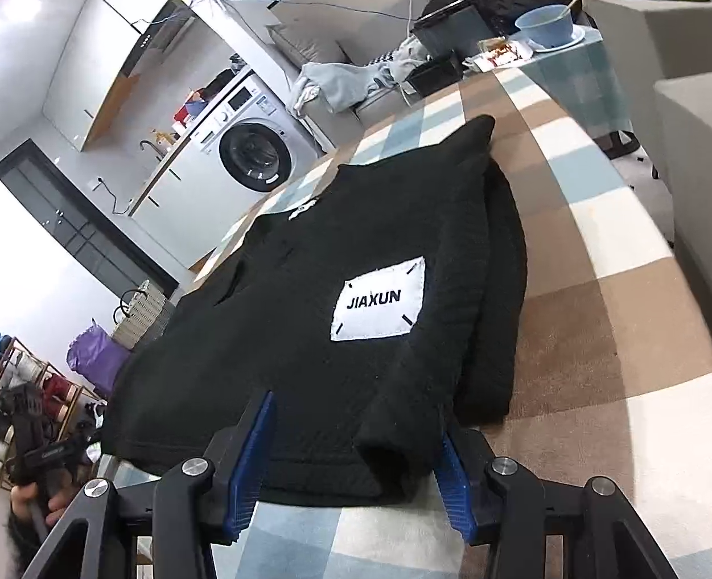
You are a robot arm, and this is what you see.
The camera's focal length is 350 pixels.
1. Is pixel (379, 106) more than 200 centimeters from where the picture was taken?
No.
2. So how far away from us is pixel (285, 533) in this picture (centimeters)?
Looks like 14.3 centimeters.
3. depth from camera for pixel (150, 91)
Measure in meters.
Estimated at 2.512 meters.
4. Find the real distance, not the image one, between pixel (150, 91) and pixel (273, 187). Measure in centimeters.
Close to 189.6 centimeters.
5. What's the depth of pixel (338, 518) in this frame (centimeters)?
Approximately 13.5 centimeters.
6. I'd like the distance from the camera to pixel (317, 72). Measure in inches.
The depth is 60.8 inches.
